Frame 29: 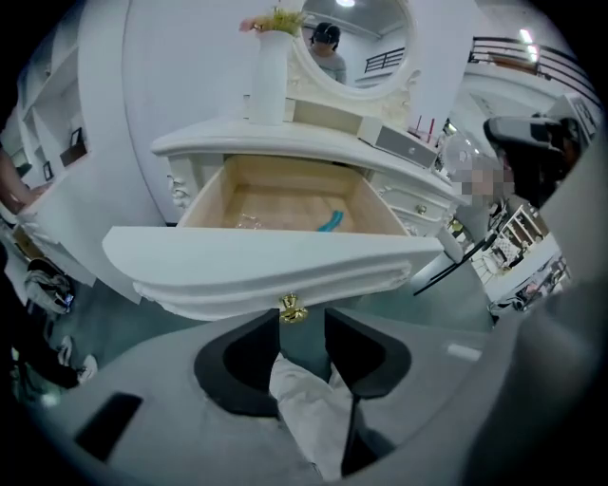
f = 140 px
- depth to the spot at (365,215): 30.1 centimetres
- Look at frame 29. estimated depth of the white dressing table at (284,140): 22.0 centimetres
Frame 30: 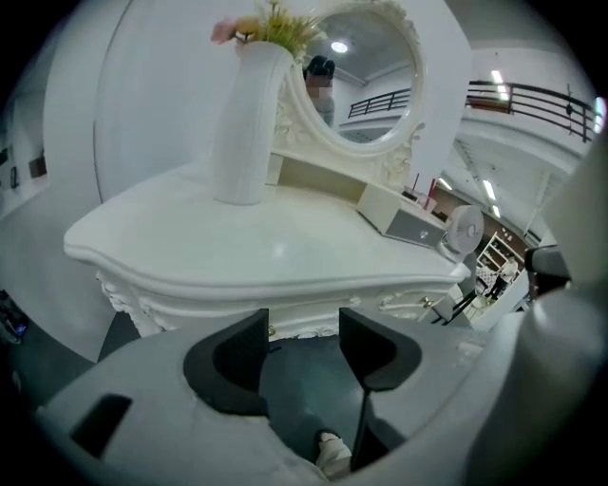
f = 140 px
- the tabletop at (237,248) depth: 14.3 centimetres
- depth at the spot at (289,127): 36.8 centimetres
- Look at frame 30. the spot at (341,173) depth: 37.2 centimetres
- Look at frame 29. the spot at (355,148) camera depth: 27.0 centimetres
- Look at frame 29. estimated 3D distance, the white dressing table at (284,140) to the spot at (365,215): 22.4 centimetres
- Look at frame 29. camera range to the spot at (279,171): 33.2 centimetres
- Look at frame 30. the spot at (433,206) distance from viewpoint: 48.8 centimetres
